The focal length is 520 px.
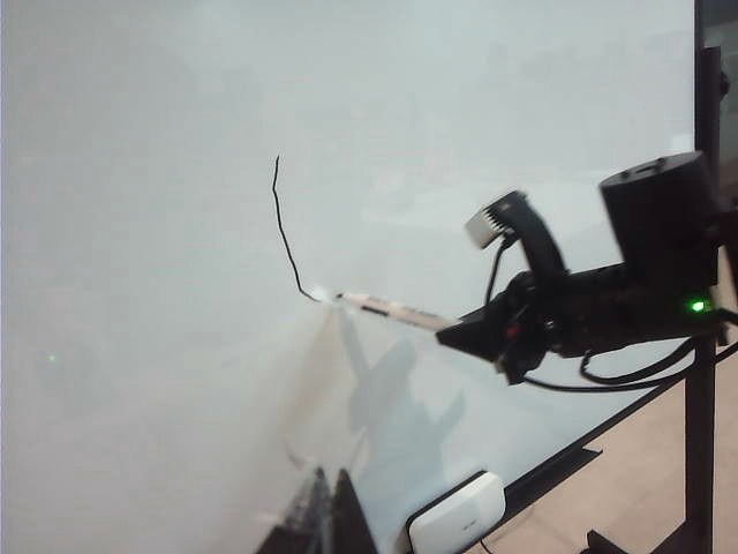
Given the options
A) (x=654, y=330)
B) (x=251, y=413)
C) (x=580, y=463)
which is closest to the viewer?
(x=654, y=330)

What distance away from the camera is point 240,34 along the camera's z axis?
16.21 inches

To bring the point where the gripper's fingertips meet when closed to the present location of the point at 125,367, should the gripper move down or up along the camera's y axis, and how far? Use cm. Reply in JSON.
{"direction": "down", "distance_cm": 3.3}

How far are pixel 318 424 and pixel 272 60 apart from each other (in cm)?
33.5

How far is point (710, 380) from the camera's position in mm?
881

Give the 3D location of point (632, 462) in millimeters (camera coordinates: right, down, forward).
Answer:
(778, 564, 1615)

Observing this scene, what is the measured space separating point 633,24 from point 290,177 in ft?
1.581

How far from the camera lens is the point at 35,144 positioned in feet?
1.178

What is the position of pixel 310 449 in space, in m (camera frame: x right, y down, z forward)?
(-0.067, 0.169, 0.518)

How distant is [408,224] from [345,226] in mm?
71

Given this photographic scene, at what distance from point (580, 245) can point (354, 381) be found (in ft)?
1.129

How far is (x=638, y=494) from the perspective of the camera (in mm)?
1492

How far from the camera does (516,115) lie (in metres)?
0.571

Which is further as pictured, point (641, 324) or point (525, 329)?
point (525, 329)

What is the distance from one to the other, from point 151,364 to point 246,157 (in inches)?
7.29

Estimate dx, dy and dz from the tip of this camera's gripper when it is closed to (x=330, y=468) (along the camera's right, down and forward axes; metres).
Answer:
(-0.040, 0.155, 0.438)

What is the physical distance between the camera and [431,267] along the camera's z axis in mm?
550

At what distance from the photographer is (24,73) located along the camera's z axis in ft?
1.142

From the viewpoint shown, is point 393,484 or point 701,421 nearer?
point 393,484

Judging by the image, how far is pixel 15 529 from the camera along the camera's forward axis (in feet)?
1.302

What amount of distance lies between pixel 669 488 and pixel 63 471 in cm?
158.3

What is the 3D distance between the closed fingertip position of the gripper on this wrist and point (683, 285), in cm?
29.4

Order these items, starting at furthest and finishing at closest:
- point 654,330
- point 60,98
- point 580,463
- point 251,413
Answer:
1. point 580,463
2. point 251,413
3. point 60,98
4. point 654,330

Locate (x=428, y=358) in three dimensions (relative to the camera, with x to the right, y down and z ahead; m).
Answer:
(0.054, 0.087, 0.571)

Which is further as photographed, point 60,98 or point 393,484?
point 393,484

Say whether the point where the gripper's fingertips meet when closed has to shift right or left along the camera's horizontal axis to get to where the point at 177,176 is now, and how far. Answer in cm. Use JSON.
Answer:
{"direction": "left", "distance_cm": 14.8}

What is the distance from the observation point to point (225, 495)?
1.577 ft
